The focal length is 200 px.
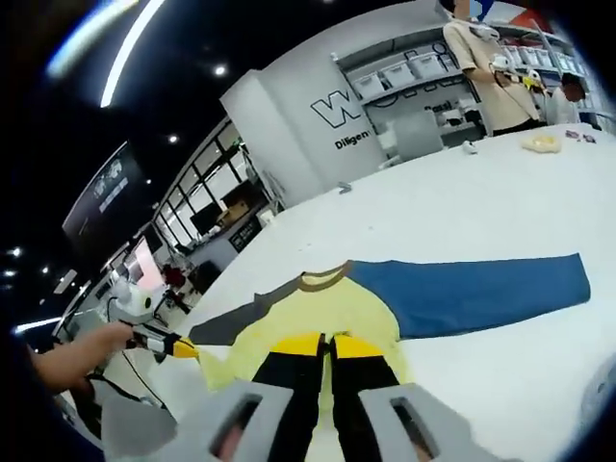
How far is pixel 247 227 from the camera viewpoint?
2.526 metres

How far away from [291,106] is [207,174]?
2.646 meters

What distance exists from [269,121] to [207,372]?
2774 mm

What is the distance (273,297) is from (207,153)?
4.369m

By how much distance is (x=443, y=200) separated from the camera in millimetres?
451

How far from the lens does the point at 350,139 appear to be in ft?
7.933

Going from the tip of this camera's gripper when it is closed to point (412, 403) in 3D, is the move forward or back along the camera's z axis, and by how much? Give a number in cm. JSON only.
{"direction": "back", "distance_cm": 8.2}

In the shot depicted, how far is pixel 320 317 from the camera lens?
338 millimetres

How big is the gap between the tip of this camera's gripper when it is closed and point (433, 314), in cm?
17.7

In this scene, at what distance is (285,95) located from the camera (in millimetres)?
2260

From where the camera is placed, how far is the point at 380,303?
0.970 ft

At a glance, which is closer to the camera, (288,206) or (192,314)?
(192,314)

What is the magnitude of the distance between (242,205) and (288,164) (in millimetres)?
830

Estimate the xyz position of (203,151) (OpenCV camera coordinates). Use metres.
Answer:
(-2.524, -1.961, 3.579)

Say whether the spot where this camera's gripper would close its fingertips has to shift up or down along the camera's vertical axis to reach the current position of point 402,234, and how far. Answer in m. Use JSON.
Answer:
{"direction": "up", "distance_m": 0.072}

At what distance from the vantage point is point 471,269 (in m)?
0.245

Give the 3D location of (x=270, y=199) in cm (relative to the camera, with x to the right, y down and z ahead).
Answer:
(-66.9, -57.7, 269.1)

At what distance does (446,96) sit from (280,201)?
2.717 m

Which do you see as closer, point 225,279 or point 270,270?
point 270,270

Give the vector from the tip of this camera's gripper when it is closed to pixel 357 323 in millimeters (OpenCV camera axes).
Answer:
(46, 69, 159)

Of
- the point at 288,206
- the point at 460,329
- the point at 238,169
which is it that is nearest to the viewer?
the point at 460,329

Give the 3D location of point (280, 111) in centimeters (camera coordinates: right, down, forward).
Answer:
(-51.8, -172.6, 225.1)

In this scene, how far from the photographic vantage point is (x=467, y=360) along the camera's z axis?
152 mm

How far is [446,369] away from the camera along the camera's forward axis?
0.527 feet

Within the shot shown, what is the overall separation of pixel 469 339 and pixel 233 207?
2627mm

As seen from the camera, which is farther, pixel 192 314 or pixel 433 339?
pixel 192 314

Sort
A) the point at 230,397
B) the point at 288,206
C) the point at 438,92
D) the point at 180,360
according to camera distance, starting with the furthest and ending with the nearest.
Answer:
1. the point at 288,206
2. the point at 438,92
3. the point at 180,360
4. the point at 230,397
